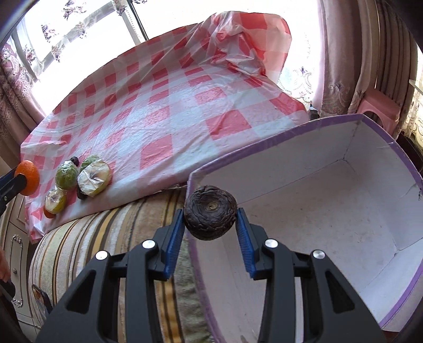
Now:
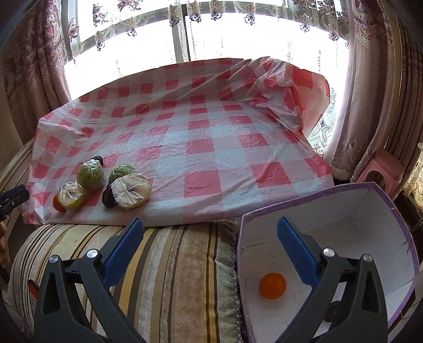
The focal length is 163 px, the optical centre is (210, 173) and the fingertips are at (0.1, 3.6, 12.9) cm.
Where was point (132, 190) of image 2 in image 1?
[93, 176]
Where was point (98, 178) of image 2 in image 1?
[72, 176]
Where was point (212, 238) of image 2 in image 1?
[171, 205]
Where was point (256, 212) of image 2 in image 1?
[207, 167]
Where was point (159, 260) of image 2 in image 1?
[116, 237]
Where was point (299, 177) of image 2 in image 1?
[262, 120]
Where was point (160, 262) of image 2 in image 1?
[118, 238]
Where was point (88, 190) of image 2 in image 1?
[68, 190]
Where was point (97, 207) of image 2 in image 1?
[76, 203]
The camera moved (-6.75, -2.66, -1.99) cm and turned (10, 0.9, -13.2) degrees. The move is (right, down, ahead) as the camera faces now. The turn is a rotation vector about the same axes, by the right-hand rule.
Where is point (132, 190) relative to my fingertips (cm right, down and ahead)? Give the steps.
Same point in image 1: (93, 176)
Lens distortion: too large to triangulate
Estimated depth ~ 22.2 cm
Right of the camera ~ -11.7 cm
Down from the camera ~ 2.5 cm
From the fingertips = (right, down, depth) - fingertips = (-11.7, 2.5, 22.2) - (0.1, 3.6, 12.9) = (-11.8, -1.1, 9.3) cm
Is that point where the fingertips would close? no
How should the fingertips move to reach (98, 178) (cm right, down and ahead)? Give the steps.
Same point in image 1: (72, 176)
Lens distortion: too large to triangulate
Estimated depth ~ 25.9 cm
Right of the camera ~ -21.5 cm
Down from the camera ~ 0.9 cm
From the fingertips = (right, down, depth) - fingertips = (-21.5, 0.9, 25.9) - (0.1, 3.6, 12.9) = (-21.6, -2.7, 13.0) cm
Is that point where the fingertips would close? no
